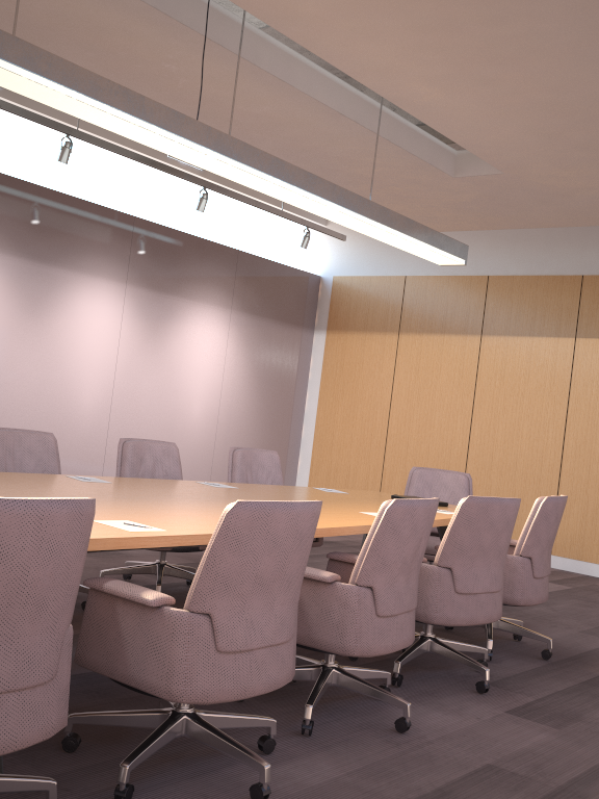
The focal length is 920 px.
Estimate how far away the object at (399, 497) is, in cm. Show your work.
Endpoints: (392, 494), (449, 504)
True size ≈ 38.7 cm
Size in the image = √((449 − 392)² + (504 − 494)²) = 58 px
Distance from the camera = focal length × true size / size in the image = 920 × 38.7 / 58 = 613.9 cm
